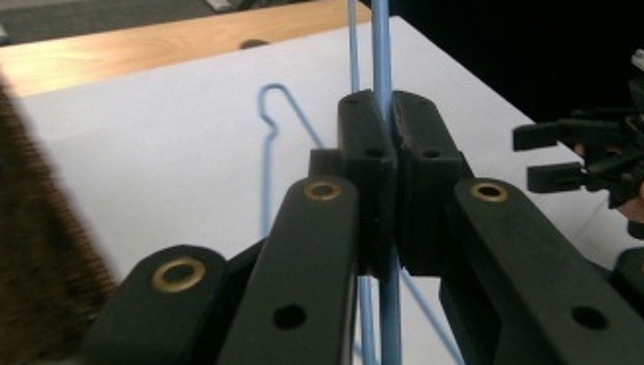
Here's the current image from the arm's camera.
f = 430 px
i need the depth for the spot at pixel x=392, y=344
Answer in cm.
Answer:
9.6
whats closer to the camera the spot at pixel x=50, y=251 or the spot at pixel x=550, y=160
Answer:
spot at pixel x=50, y=251
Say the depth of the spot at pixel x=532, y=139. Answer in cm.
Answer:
37.7
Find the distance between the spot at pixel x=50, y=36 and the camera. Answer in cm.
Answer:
137.9
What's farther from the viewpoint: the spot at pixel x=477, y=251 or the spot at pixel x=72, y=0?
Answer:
spot at pixel x=72, y=0
